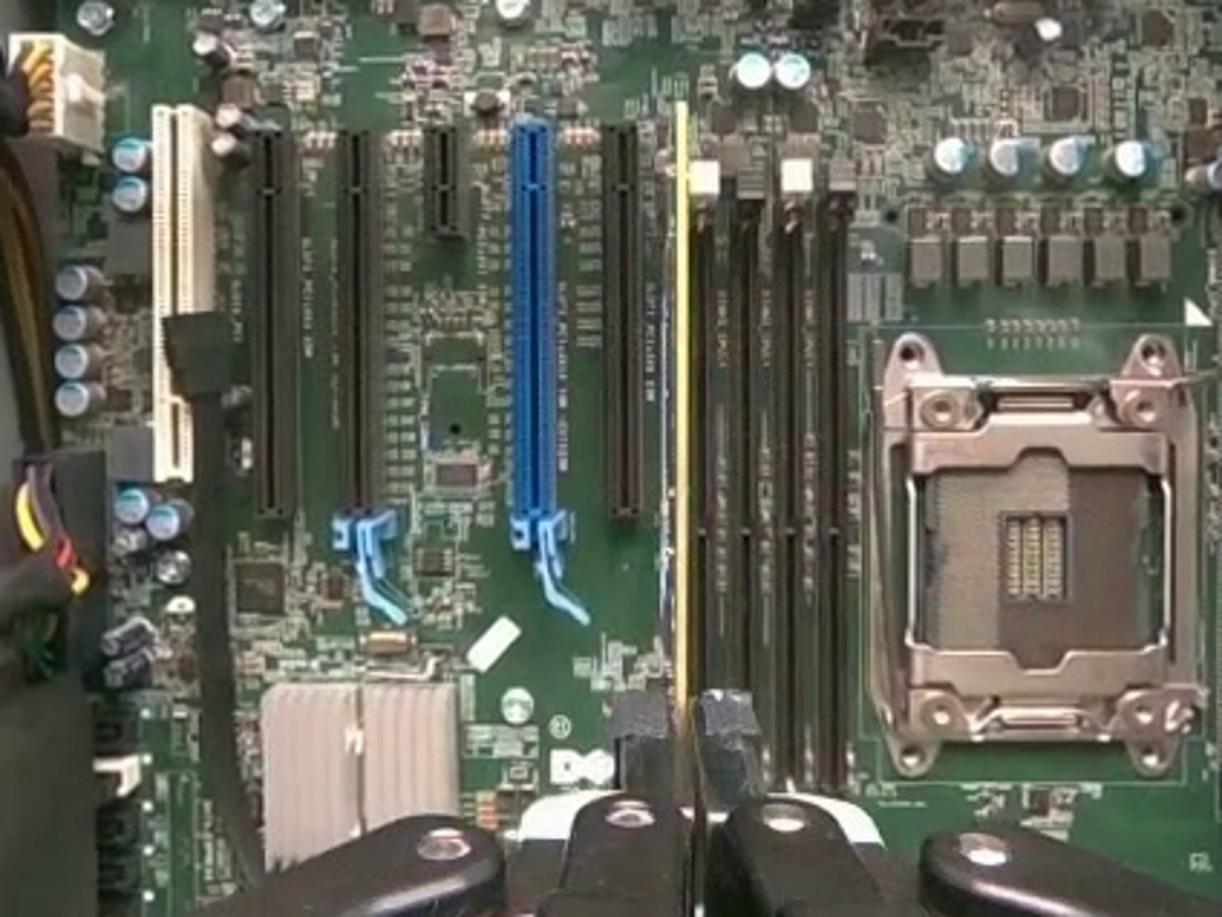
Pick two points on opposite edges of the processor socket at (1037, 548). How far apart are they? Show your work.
Physical size ≈ 8.3 cm
Opposite edges: (1037, 379), (1037, 739)
Size in the image = 739 - 379 = 360 px
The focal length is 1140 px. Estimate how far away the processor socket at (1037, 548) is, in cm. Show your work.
Distance = focal length · physical size / size in the image = 1140 · 8.3 / 360 = 26.3 cm
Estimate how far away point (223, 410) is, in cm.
25.8
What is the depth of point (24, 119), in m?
0.227
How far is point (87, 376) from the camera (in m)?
0.267
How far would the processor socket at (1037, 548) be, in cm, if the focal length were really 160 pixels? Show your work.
Distance = focal length · physical size / size in the image = 160 · 8.3 / 360 = 3.7 cm
